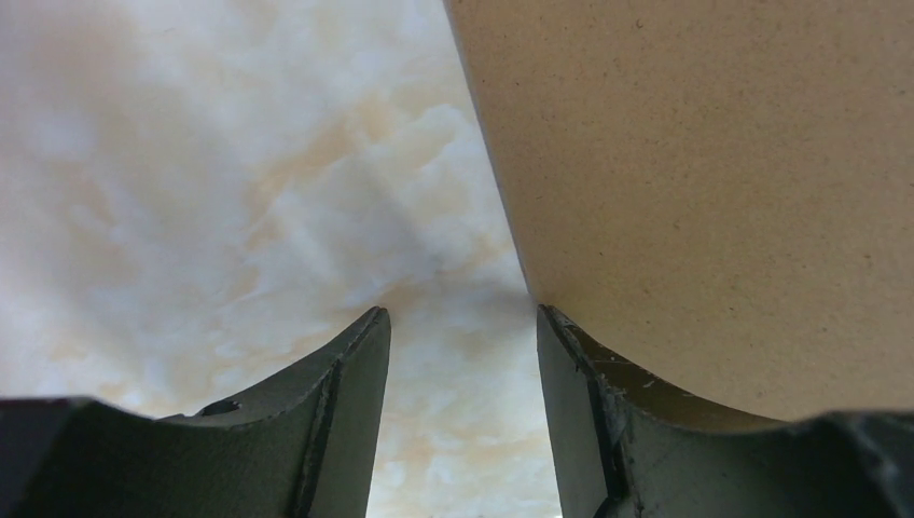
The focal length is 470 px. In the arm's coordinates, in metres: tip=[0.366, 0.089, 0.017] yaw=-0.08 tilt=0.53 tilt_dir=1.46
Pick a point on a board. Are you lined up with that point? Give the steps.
Board: pixel (732, 195)
Where the gripper would land: (464, 314)
Offset right in the image ≈ 0.081 m
Offset up in the image ≈ 0.041 m
Image right, in the arm's axes = (cos(yaw), sin(yaw)) = (cos(-0.08), sin(-0.08)) = (0.997, -0.080)
Image up, in the arm's axes = (-sin(yaw), cos(yaw)) = (0.080, 0.997)
Move = offset right · image right + offset up · image up = 0.081 · (0.997, -0.080) + 0.041 · (0.080, 0.997) = (0.084, 0.034) m
Target = tip + move = (0.366, 0.089) + (0.084, 0.034) = (0.450, 0.123) m
Length of the move = √(0.084² + 0.034²) = 0.091 m
Lined up (within 0.02 m)? 0.091 ≥ 0.02, so no
